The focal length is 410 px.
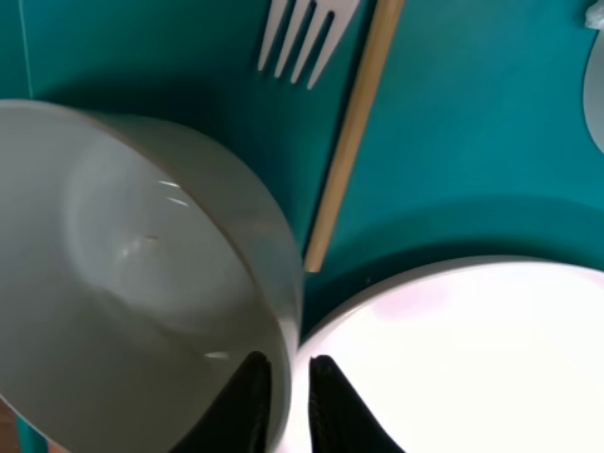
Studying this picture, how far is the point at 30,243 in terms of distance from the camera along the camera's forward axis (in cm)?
13.1

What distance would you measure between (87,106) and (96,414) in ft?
0.339

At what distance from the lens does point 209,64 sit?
0.433ft

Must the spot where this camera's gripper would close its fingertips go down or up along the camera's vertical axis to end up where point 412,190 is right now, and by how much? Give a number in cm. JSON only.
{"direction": "up", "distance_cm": 4.7}

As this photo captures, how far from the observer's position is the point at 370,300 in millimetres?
146

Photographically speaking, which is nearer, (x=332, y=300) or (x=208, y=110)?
(x=208, y=110)

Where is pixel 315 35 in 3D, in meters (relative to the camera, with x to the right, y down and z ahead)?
(0.004, -0.059, 0.125)

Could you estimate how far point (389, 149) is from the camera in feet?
0.468

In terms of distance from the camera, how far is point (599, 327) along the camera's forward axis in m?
0.168

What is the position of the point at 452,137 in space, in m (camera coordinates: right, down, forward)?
(0.051, -0.030, 0.141)

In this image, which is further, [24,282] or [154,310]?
[154,310]

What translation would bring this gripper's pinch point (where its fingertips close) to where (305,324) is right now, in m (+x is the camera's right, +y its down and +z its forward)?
(0.005, 0.007, 0.077)

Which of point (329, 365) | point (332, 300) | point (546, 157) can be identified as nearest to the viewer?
point (329, 365)

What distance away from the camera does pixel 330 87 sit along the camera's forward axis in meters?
0.134

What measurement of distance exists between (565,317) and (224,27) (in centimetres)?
17.0

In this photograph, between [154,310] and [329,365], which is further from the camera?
[154,310]

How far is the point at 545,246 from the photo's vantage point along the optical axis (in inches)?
6.21

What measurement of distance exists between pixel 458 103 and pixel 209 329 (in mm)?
117

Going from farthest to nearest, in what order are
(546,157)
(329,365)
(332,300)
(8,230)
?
(332,300) → (546,157) → (8,230) → (329,365)

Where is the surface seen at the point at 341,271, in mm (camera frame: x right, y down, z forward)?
(16, 18, 163)

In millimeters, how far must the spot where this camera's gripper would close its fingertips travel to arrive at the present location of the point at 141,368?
76

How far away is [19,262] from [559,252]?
193mm

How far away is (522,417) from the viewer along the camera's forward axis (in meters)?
0.194

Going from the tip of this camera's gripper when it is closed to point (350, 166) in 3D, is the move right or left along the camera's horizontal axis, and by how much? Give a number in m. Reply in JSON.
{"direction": "right", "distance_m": 0.020}

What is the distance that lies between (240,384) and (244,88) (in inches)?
3.78

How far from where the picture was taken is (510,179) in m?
0.147

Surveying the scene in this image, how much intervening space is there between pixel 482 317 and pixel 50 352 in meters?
0.162
